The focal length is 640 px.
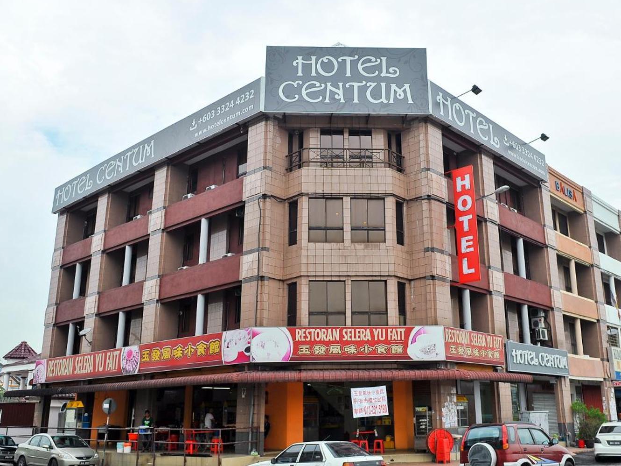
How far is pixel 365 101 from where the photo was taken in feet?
88.7

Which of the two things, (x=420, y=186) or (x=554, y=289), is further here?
(x=554, y=289)

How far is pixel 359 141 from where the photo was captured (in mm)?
27785

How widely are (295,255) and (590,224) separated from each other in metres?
22.5

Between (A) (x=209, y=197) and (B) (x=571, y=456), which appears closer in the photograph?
(B) (x=571, y=456)

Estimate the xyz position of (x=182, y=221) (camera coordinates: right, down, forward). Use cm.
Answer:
(-621, -59, 3153)

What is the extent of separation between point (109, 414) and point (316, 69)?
65.5ft

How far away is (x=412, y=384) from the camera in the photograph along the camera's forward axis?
996 inches

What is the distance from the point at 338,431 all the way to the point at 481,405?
6.71m

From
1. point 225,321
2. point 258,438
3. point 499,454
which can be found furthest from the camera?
point 225,321

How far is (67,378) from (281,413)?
15.1m

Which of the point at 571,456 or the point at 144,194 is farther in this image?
the point at 144,194

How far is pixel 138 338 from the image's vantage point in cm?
3373

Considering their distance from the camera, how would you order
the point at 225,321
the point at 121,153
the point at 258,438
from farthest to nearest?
the point at 121,153, the point at 225,321, the point at 258,438

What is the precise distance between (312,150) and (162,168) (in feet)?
32.0

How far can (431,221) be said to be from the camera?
26.2 m

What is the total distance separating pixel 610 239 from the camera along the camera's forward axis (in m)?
43.5

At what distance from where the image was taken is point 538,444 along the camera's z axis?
648 inches

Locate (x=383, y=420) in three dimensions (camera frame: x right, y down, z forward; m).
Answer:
(2.89, 7.38, 25.13)

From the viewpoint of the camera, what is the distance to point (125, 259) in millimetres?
34579

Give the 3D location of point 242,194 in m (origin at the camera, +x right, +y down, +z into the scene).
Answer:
(-2.93, -1.69, 28.07)

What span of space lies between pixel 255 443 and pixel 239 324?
18.5ft

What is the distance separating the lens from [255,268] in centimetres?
2590
